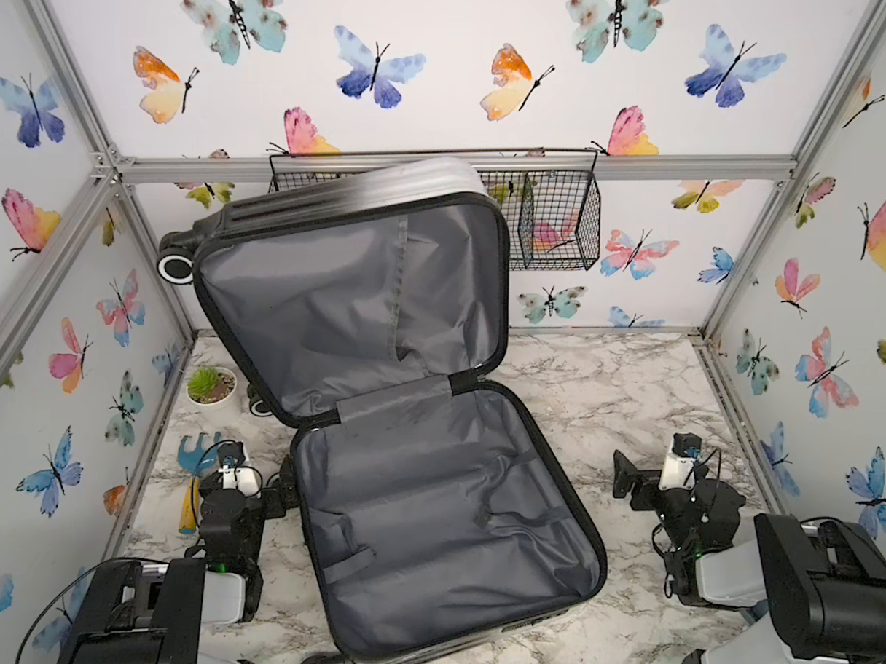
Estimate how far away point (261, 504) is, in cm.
81.1
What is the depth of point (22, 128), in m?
0.780
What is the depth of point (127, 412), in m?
1.058
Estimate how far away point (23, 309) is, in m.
0.713
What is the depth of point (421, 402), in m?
0.971
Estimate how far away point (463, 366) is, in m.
1.008
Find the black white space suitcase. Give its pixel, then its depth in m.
(436, 502), 0.949 m
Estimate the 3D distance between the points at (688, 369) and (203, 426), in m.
1.004
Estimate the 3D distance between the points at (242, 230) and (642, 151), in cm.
70.0
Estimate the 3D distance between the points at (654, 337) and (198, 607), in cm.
107.2
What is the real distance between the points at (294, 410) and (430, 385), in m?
0.242
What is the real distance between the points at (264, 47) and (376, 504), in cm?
74.0
